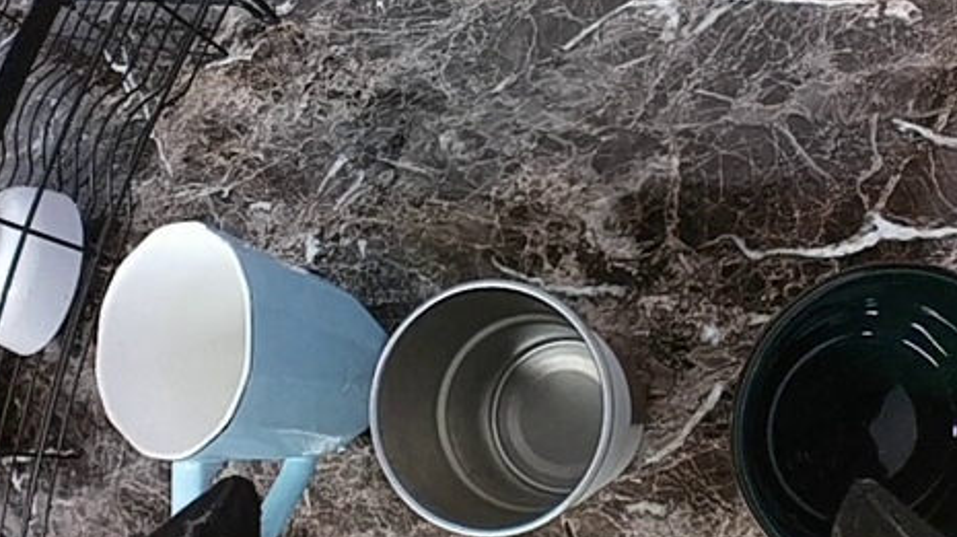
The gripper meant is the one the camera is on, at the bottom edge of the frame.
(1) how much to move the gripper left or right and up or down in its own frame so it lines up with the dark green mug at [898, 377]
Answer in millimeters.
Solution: 127 mm right; 78 mm down
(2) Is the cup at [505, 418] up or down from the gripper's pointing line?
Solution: down
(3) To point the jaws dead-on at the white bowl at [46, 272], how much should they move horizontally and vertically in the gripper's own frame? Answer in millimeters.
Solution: 302 mm left; 117 mm down
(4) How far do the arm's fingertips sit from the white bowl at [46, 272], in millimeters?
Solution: approximately 394 mm
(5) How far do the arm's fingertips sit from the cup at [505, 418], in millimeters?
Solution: approximately 191 mm
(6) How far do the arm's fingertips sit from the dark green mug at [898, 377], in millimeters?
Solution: approximately 186 mm
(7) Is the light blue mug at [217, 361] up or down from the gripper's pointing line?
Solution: down
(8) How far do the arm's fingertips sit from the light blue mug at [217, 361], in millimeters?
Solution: approximately 167 mm
